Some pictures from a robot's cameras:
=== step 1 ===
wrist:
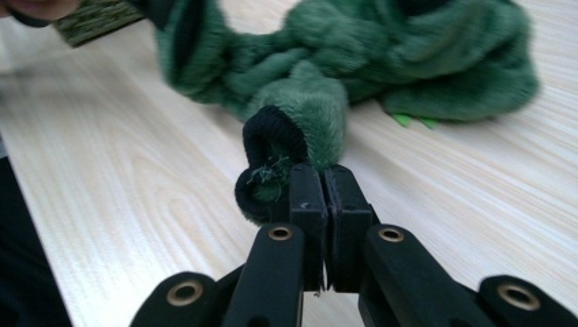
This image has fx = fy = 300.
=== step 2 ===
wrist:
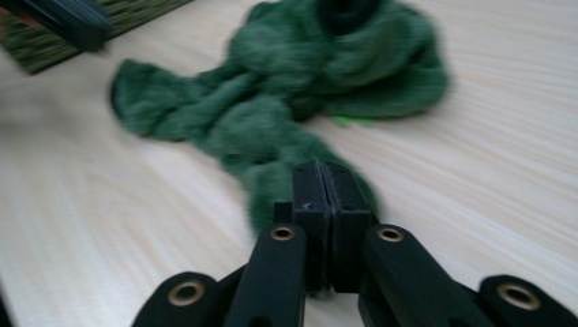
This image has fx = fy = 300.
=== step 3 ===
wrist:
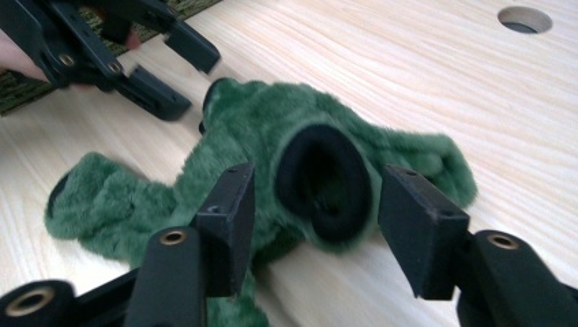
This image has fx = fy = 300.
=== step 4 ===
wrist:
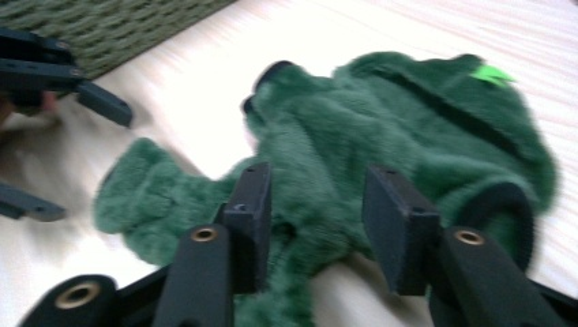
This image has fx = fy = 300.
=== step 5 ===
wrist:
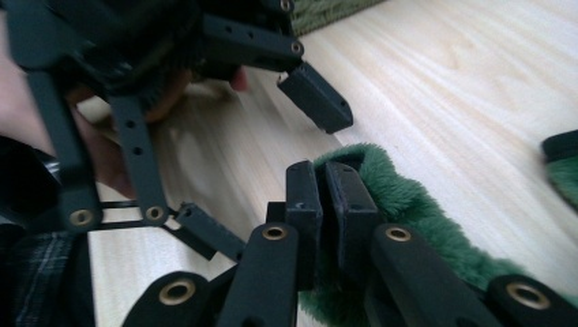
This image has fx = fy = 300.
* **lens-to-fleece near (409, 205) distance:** 8.6 cm
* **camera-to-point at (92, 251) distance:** 16.0 cm
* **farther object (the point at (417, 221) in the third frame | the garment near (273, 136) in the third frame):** the garment near (273, 136) in the third frame
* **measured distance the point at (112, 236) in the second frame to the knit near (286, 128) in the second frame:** 12.6 cm
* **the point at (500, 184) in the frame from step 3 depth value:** 20.7 cm
